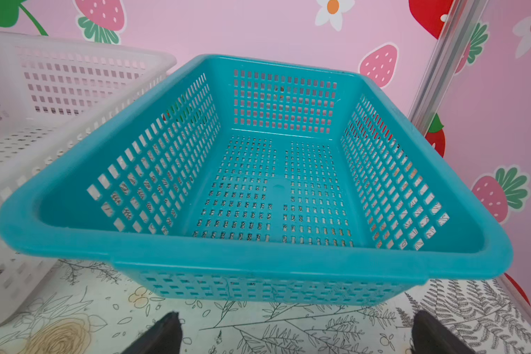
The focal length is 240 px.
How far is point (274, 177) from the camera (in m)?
0.32
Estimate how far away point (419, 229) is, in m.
0.19
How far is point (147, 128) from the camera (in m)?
0.20
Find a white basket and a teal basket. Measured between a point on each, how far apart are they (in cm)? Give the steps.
White basket: at (35, 80), depth: about 32.8 cm
Teal basket: at (262, 184), depth: about 30.6 cm
Difference in the image plane: about 34.8 cm
Depth difference = 32.8 - 30.6 = 2.2 cm
Total distance = sqrt(difference in the image plane^2 + depth difference^2) = sqrt(34.8^2 + 2.2^2) = 34.9 cm
